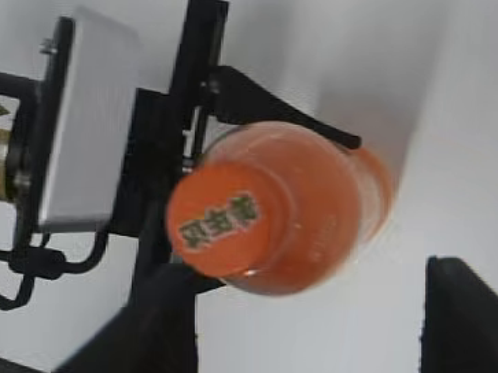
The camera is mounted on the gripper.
Input: Should the jaws be shifted right to match up with the cap located at (229, 222)?
Output: no
Input: In the direction the gripper is pointing, how far off is the cap located at (229, 222)? Answer in a sentence.
Output: Projected onto the approach axis, the distance from the fingertips to the cap located at (229, 222) comes to 53 mm.
